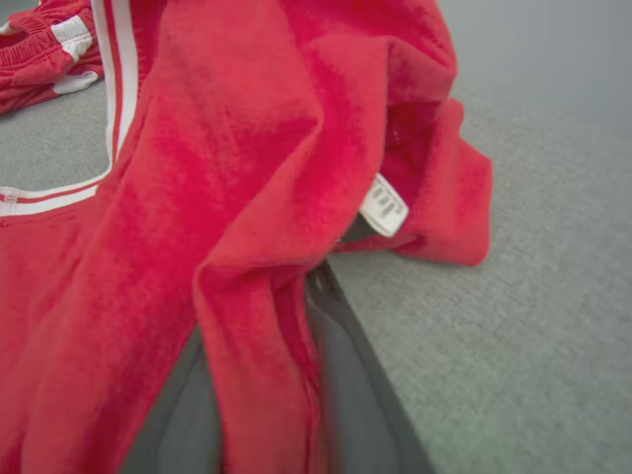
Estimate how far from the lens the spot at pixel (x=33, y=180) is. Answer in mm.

158 mm

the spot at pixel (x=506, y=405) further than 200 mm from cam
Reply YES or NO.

NO

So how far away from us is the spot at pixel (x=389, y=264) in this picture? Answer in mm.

136 mm

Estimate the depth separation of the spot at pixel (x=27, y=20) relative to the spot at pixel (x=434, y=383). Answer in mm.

102 mm

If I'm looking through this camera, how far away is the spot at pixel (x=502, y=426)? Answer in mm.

103 mm

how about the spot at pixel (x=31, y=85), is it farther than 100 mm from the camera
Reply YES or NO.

YES

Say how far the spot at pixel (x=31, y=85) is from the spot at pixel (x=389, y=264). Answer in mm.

279 mm

